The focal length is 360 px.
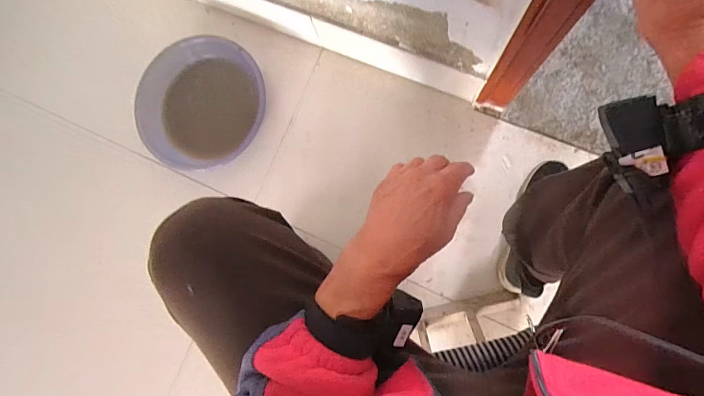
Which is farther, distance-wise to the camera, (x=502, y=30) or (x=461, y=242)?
(x=461, y=242)

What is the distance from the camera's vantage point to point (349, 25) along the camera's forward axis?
0.687 m

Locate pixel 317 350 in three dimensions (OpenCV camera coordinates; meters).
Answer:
(-0.027, 0.122, 0.287)

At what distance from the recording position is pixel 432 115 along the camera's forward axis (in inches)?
30.11

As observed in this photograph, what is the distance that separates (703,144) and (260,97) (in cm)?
71.5

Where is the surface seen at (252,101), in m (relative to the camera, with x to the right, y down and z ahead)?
(-0.219, -0.213, 0.796)

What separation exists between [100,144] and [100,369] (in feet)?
1.841

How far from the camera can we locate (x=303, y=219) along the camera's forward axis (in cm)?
78.8

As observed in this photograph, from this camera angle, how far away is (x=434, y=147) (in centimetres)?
76.8

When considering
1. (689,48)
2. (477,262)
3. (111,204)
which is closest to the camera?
(689,48)

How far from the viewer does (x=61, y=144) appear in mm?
807

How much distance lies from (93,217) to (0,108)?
0.354 metres

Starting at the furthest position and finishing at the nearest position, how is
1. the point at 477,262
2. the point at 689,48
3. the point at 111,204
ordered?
1. the point at 477,262
2. the point at 111,204
3. the point at 689,48

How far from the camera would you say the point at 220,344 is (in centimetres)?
35.3

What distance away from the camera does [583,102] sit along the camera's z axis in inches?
29.03

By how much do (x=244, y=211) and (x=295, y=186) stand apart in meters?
0.423

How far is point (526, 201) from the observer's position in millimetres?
596

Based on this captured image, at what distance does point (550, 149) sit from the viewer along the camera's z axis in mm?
730

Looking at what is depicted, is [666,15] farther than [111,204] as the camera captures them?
No

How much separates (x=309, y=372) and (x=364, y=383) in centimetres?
5.0

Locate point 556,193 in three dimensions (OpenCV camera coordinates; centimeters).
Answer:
(31.3, -0.6, 55.2)

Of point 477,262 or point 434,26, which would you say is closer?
point 434,26

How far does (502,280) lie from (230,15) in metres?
0.844
